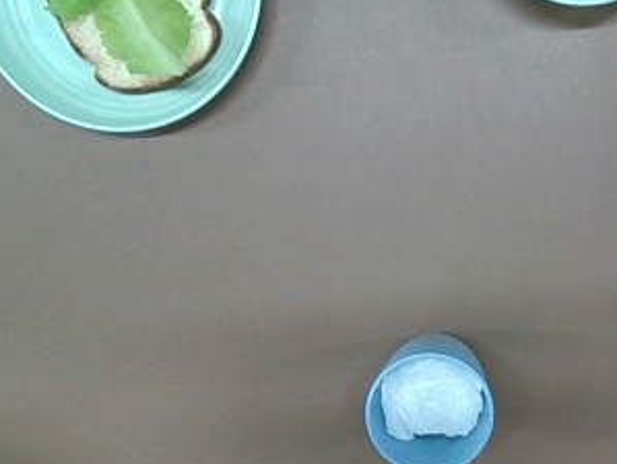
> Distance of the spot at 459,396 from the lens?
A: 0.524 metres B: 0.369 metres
A
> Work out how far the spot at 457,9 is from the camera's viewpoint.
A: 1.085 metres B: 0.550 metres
B
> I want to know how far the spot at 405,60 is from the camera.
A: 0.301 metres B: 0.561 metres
B
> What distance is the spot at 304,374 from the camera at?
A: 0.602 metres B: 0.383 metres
A
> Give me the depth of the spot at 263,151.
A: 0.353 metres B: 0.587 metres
B
